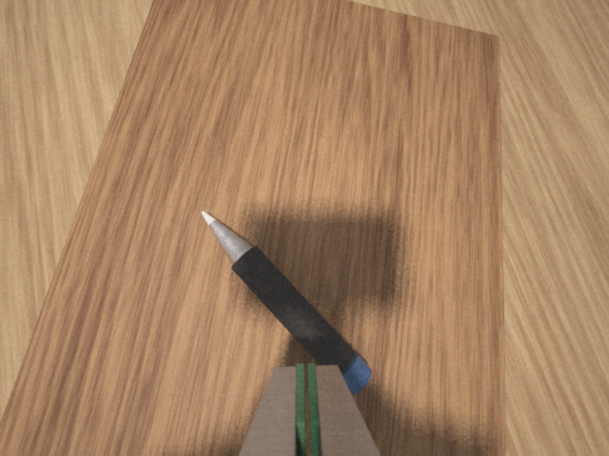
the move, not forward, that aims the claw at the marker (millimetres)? Left: 6 mm / up: 4 mm.
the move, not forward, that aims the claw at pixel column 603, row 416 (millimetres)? Right: 144 mm / down: 56 mm.
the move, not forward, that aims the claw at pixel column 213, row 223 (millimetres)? Left: 41 mm / up: 36 mm.
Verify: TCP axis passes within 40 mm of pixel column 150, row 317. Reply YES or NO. NO.
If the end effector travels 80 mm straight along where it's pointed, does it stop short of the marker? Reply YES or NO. NO.
